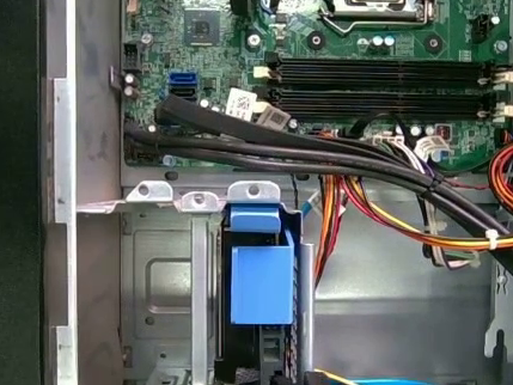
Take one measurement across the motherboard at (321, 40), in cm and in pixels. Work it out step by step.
Physical span: about 24.4 cm
Edges: (123, 40), (508, 40)
Apparent span = 508 - 123 = 385 px
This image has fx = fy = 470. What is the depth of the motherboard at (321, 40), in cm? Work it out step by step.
Distance from the camera = focal length * physical span / apparent span = 470 * 24.4 / 385 = 29.8 cm
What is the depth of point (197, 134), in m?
0.246
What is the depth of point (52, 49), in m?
0.142
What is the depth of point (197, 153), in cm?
23.5
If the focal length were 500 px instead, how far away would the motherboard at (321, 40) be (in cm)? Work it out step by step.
Distance from the camera = focal length * physical span / apparent span = 500 * 24.4 / 385 = 31.7 cm
